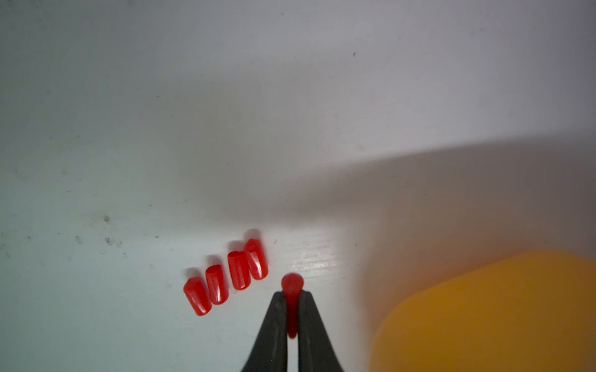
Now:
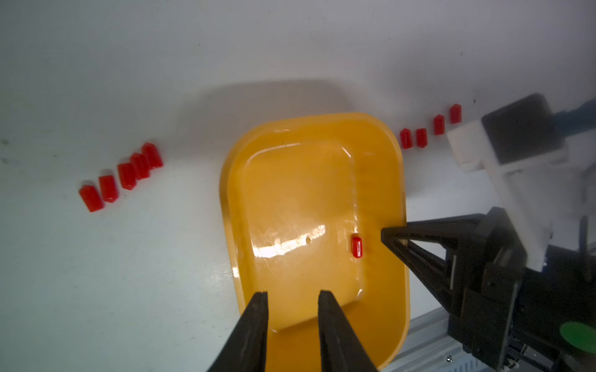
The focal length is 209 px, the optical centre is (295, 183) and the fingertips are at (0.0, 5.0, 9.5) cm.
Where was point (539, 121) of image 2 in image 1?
out of view
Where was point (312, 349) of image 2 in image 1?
out of view
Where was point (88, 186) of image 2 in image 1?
[195, 278]
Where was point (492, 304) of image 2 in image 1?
out of view
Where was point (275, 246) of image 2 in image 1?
out of view
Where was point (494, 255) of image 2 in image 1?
out of view
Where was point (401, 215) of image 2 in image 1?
out of view
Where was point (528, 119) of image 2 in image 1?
out of view
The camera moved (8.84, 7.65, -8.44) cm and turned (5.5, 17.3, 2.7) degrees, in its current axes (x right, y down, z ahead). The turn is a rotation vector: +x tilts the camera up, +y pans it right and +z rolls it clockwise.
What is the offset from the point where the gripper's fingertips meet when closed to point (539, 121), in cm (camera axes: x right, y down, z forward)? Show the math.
Same point in image 1: out of view, so can't triangulate
Depth by eye ≈ 11.4 cm
Right of the camera ≈ 13.4 cm
Down from the camera ≈ -3.2 cm
Offset = (right, down, depth) - fingertips = (13.4, -3.2, 11.4) - (0.0, 5.0, 9.5) = (13.4, -8.2, 1.9) cm
Between the fingers? no
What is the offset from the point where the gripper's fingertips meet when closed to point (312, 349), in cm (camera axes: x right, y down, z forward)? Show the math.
Same point in image 1: out of view, so can't triangulate
Depth by eye ≈ 23.4 cm
Right of the camera ≈ 1.9 cm
Down from the camera ≈ 17.5 cm
Offset = (right, down, depth) - fingertips = (1.9, 17.5, 23.4) - (0.0, 5.0, 9.5) = (1.9, 12.5, 13.9) cm
Between the fingers? no
